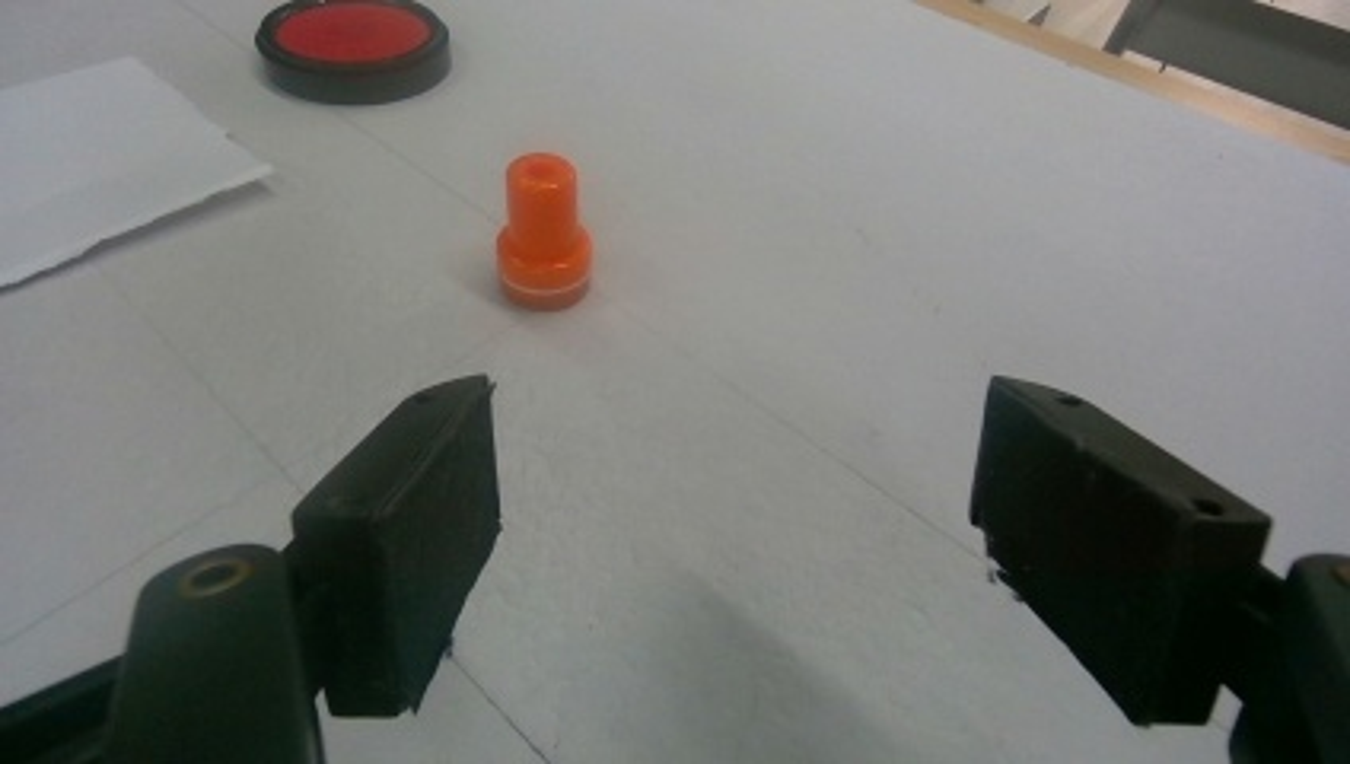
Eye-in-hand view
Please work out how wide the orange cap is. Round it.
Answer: ~2 cm.
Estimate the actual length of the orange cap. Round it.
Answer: ~4 cm.
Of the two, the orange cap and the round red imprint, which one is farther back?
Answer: The round red imprint.
